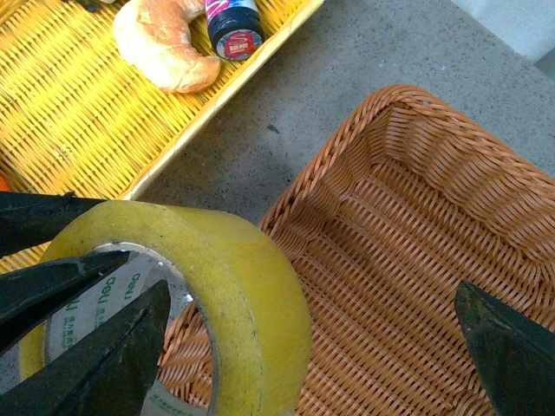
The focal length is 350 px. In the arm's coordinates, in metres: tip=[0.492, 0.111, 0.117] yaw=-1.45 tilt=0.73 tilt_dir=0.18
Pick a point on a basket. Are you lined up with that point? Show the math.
Basket: pixel (413, 204)
Where the gripper would land, going straight down: (301, 288)
Gap right in the picture ≈ 0.099 m
Gap up in the picture ≈ 0.070 m
Picture right, in the arm's axes = (cos(yaw), sin(yaw)) = (cos(-1.45), sin(-1.45)) = (0.121, -0.993)
Picture up, in the arm's axes = (-sin(yaw), cos(yaw)) = (0.993, 0.121)
Move = gap right × picture right + gap up × picture up = 0.099 × (0.121, -0.993) + 0.070 × (0.993, 0.121) = (0.081, -0.090) m
Target = tip + move = (0.492, 0.111) + (0.081, -0.090) = (0.573, 0.021) m
Distance to move = √(0.081² + (-0.090)²) = 0.121 m
Lined up (within 0.02 m)? 0.121 ≥ 0.02, so no
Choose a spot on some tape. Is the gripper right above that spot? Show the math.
Tape: pixel (241, 282)
Where the gripper would land, going straight down: (301, 288)
Gap right in the picture ≈ -0.019 m
Gap up in the picture ≈ 0.002 m
Picture right, in the arm's axes = (cos(yaw), sin(yaw)) = (cos(-1.45), sin(-1.45)) = (0.121, -0.993)
Picture up, in the arm's axes = (-sin(yaw), cos(yaw)) = (0.993, 0.121)
Move = gap right × picture right + gap up × picture up = -0.019 × (0.121, -0.993) + 0.002 × (0.993, 0.121) = (0.000, 0.019) m
Target = tip + move = (0.492, 0.111) + (0.000, 0.019) = (0.492, 0.130) m
Distance to move = √(0.000² + 0.019²) = 0.019 m
Lined up (within 0.02 m)? 0.019 < 0.02, so yes
